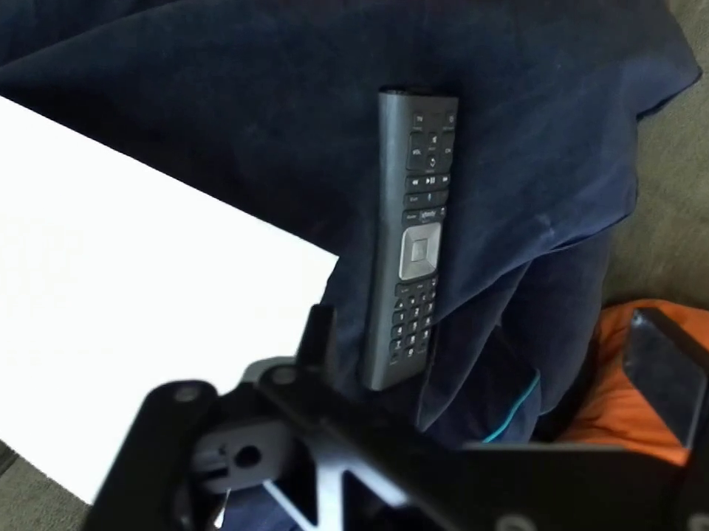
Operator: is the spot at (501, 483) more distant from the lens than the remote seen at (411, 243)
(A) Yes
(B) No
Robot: B
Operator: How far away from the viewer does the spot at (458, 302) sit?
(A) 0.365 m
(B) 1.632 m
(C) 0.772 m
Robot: A
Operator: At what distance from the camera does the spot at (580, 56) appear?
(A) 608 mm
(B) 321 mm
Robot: B
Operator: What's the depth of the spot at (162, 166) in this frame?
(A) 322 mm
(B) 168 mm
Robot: A
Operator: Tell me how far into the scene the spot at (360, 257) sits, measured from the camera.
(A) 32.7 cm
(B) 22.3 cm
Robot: A
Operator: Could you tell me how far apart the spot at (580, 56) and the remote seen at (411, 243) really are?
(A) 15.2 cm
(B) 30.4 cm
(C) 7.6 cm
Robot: A
